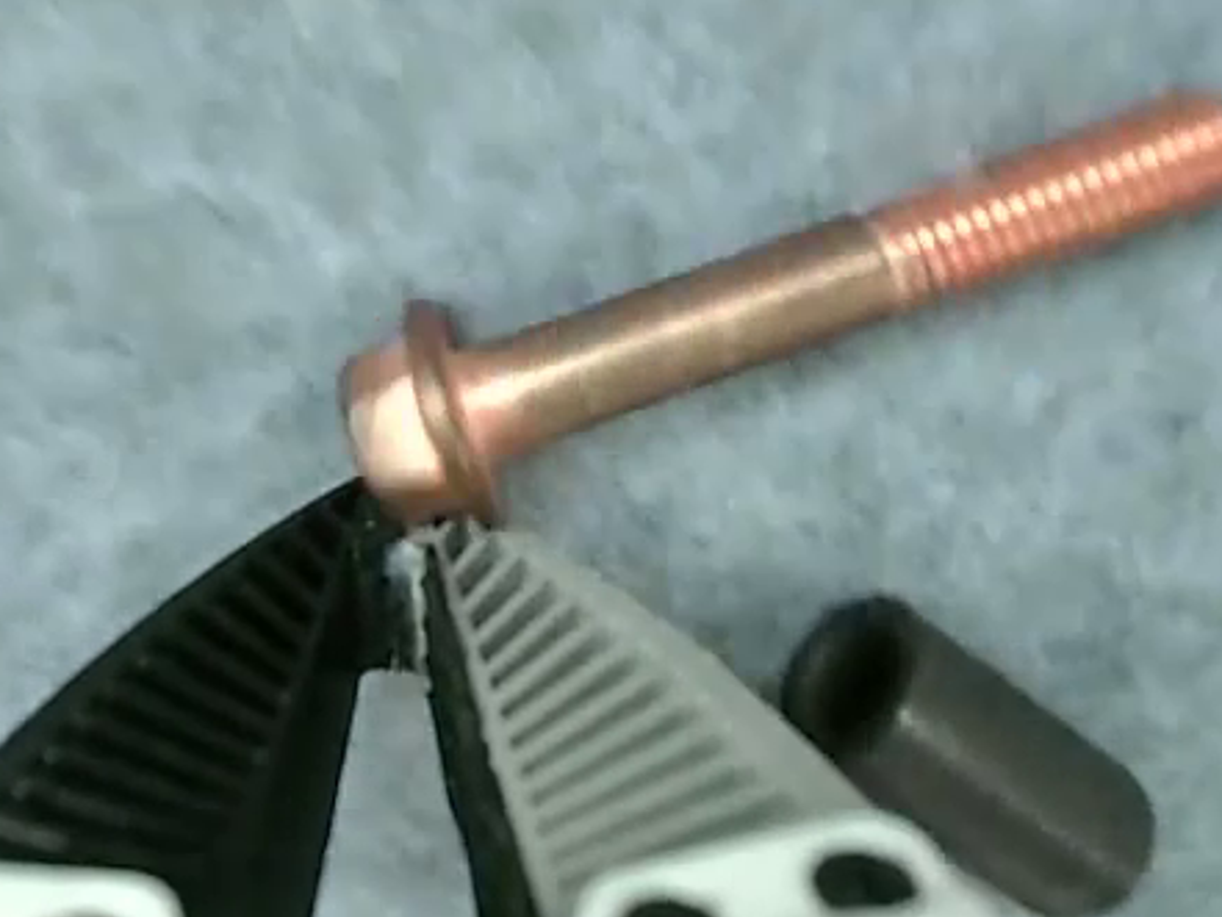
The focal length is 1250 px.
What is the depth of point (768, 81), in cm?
10.3
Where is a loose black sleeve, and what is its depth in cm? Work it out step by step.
Position in the image: (968, 752)
Endpoints: (804, 636), (1134, 884)
Span in the image = sqrt((1134 - 804)^2 + (884 - 636)^2) = 413 px
True span ≈ 3.8 cm
Distance from the camera = focal length * true span / span in the image = 1250 * 3.8 / 413 = 11.5 cm
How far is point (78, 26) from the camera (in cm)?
10.2
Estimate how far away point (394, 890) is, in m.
0.144
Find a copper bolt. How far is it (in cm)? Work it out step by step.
Position in the image: (746, 308)
Endpoints: (351, 435), (1220, 198)
Span in the image = sqrt((1220 - 351)^2 + (435 - 198)^2) = 901 px
True span ≈ 7.6 cm
Distance from the camera = focal length * true span / span in the image = 1250 * 7.6 / 901 = 10.5 cm
